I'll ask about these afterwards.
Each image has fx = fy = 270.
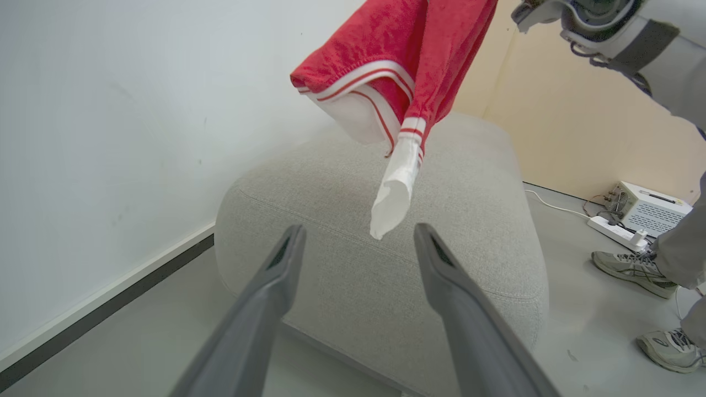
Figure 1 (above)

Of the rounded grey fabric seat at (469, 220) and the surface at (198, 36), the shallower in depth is the rounded grey fabric seat at (469, 220).
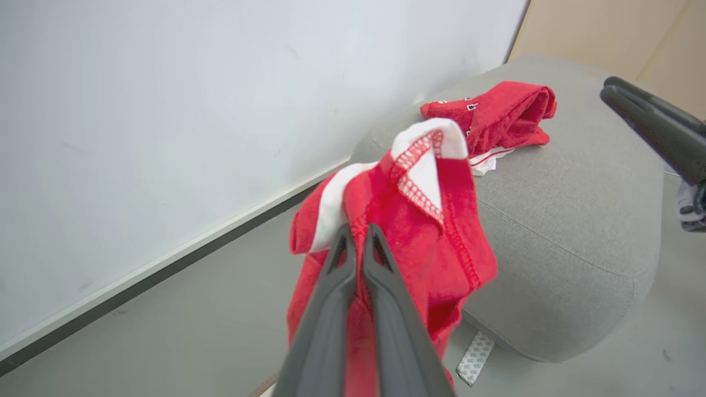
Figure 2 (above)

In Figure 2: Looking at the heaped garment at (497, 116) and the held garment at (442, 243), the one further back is the heaped garment.
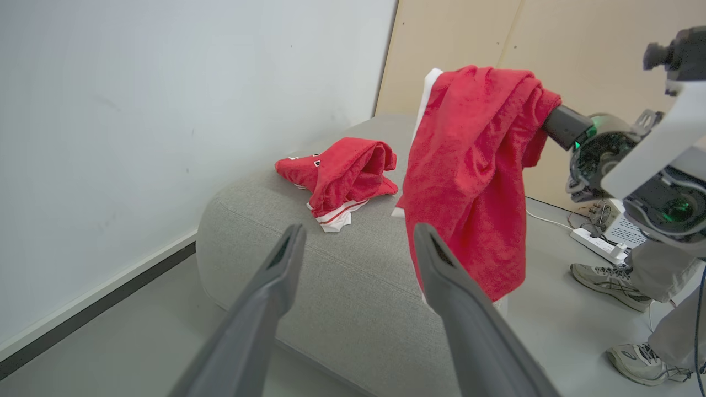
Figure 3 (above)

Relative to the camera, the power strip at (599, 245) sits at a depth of 47.2 in.
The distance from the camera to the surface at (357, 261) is 16.1 in.
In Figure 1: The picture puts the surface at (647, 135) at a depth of 47.1 in.
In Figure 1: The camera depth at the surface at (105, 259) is 20.3 in.
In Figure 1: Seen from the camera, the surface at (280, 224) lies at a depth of 16.6 in.
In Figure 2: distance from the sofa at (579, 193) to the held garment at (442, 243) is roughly 17.8 in
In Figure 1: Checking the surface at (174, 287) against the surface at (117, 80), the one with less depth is the surface at (117, 80).
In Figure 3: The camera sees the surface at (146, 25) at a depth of 18.4 in.
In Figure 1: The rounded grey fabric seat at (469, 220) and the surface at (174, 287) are 26.9 in apart.
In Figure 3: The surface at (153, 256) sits 26.0 in from the camera.
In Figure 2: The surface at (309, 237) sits 4.4 in from the camera.
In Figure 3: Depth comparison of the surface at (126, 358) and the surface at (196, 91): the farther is the surface at (196, 91).
